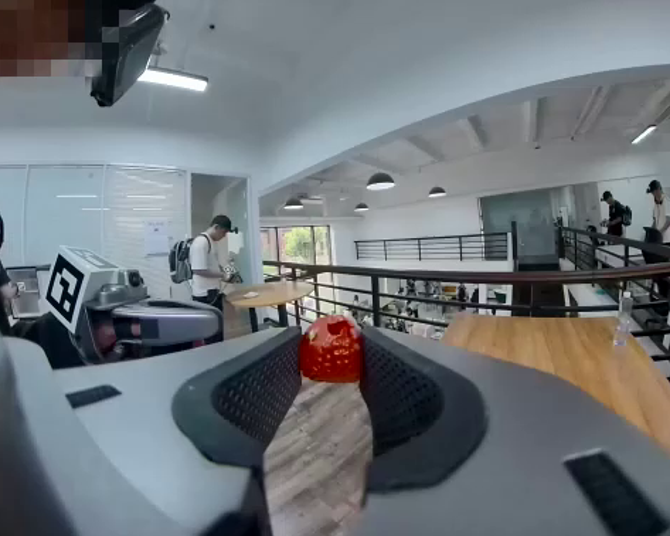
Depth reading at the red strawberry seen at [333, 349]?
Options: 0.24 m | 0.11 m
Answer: 0.11 m
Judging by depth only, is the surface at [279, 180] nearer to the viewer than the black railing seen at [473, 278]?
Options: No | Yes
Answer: No
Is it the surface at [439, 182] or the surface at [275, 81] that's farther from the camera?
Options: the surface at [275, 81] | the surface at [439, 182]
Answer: the surface at [439, 182]
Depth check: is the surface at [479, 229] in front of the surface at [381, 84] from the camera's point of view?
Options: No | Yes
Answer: No
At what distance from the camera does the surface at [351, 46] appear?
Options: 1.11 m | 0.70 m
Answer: 1.11 m
